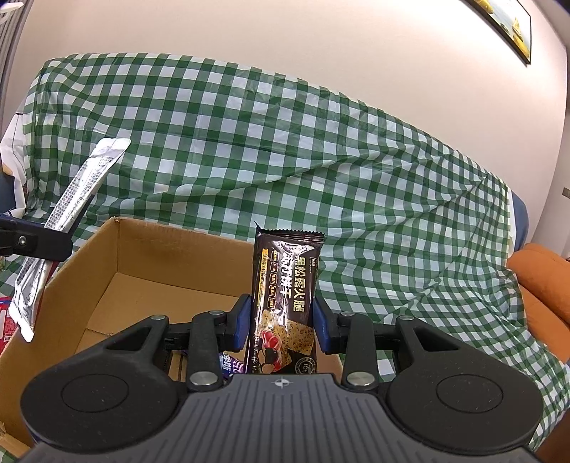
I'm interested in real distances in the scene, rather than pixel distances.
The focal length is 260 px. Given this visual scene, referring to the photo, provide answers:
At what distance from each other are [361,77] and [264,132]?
14.28 inches

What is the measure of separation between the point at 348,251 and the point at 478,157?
2.430 feet

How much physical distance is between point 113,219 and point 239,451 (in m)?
0.39

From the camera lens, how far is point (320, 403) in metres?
0.05

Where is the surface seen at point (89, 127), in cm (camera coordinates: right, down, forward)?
(-43.7, -25.2, 45.2)

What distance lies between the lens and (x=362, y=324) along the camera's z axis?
89 mm

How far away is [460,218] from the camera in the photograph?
761mm

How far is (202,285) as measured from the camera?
1.356 ft

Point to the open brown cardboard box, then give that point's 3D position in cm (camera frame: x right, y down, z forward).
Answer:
(118, 271), at (-27.0, 5.4, 37.9)

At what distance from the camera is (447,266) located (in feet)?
2.41

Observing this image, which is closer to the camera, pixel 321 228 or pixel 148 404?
pixel 148 404

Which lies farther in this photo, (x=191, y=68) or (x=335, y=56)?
(x=335, y=56)

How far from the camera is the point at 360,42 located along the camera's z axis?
2.035ft

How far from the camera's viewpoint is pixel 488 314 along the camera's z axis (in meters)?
0.62

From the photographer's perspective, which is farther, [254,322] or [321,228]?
[321,228]

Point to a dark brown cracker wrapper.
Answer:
[285, 285]

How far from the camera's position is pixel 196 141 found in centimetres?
56.2

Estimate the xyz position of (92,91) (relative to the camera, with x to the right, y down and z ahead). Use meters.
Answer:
(-0.480, -0.372, 0.469)

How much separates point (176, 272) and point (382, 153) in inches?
22.76
